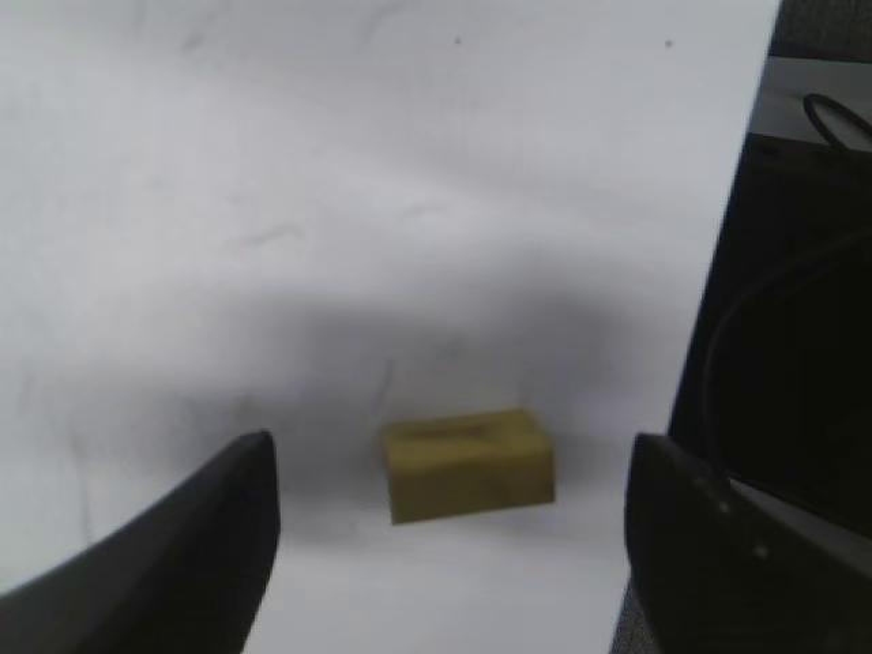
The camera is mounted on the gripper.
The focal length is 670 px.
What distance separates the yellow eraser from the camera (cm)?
13.1
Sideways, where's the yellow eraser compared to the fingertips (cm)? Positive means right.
+0.4
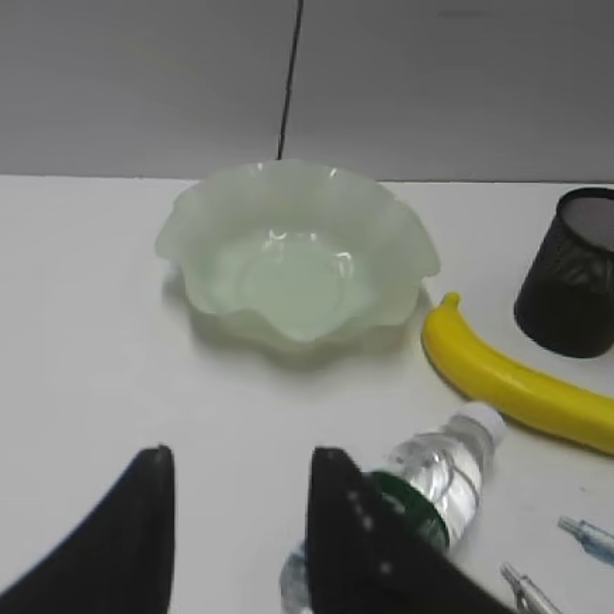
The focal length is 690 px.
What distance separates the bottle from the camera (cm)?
38.3
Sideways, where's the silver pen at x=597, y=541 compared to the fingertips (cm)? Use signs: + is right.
+21.6
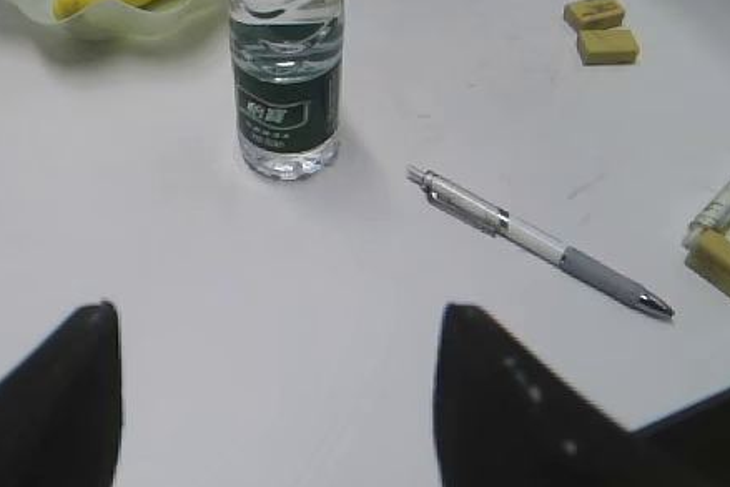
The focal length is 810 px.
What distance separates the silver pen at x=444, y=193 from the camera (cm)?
43.9
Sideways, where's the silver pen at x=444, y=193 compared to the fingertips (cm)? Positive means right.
+9.6
